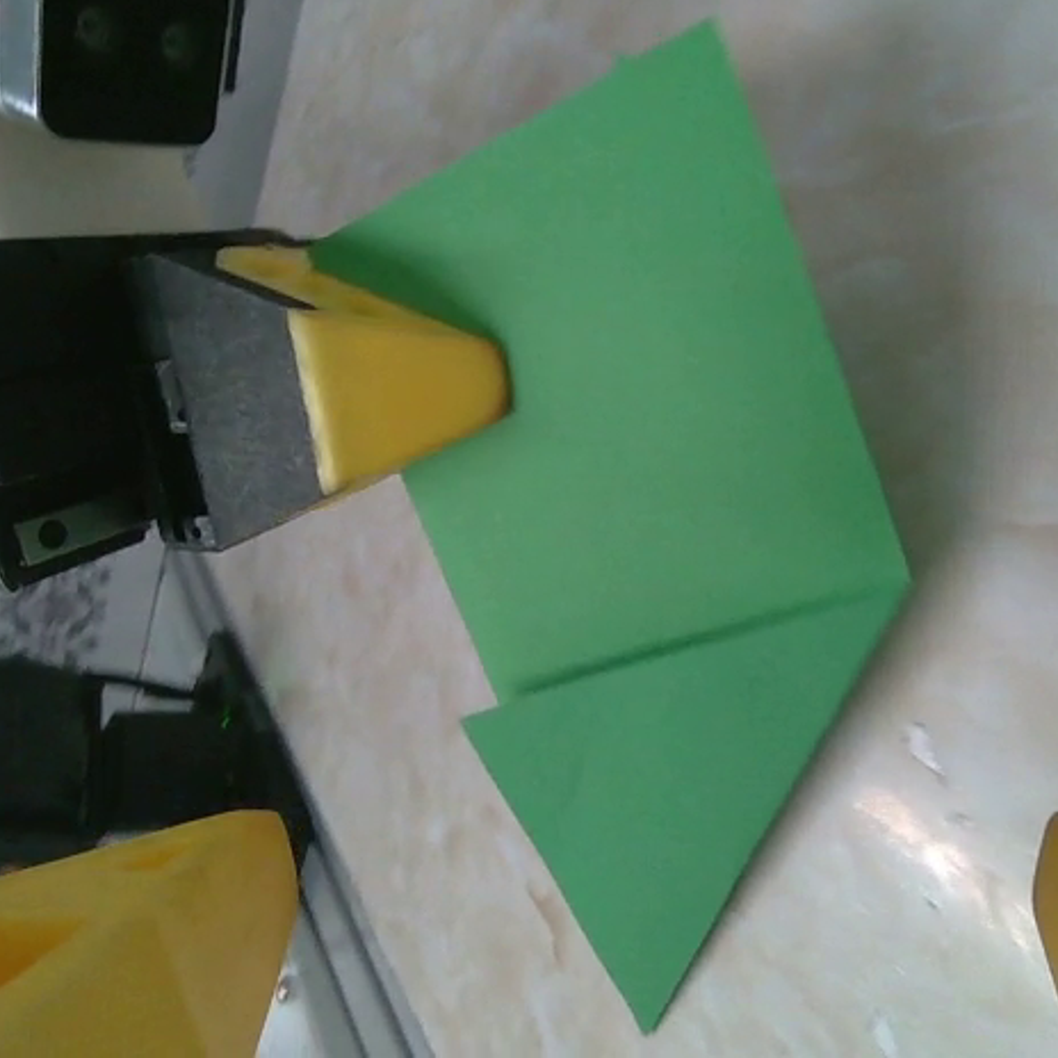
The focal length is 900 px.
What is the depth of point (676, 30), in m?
0.256
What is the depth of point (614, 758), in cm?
18.7
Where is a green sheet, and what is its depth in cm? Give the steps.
Position in the image: (669, 550)
Edge pixels: (511, 133), (756, 847)
Size in the image = sqrt((756 - 511)**2 + (847 - 133)**2) = 755 px
Physical size ~ 14.7 cm
Depth = focal length * physical size / size in the image = 900 * 14.7 / 755 = 17.5 cm
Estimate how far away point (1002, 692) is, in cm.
15.7
